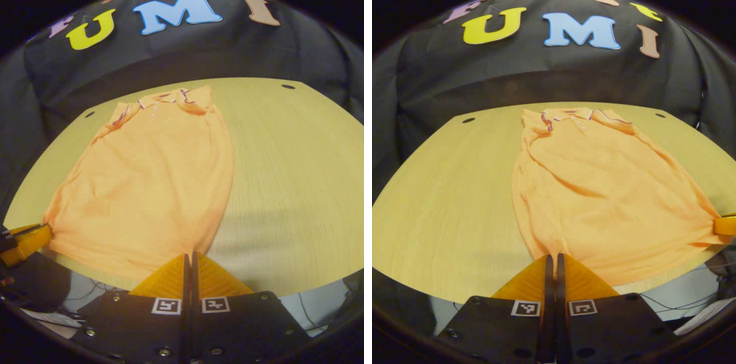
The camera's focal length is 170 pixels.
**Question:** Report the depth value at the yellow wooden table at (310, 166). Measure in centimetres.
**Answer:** 18.2

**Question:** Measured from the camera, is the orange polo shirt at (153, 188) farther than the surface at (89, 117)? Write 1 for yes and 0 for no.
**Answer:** 0

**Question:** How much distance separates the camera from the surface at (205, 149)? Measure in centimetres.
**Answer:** 24.8

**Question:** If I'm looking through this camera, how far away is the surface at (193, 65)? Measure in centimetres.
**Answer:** 53.3

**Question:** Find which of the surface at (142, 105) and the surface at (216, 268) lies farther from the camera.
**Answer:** surface at (142, 105)

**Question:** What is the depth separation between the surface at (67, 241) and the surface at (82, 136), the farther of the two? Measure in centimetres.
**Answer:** 23.8

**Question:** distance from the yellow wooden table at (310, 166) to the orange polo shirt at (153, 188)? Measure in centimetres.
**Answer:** 22.9

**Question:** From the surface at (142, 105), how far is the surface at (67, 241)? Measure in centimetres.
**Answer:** 45.8

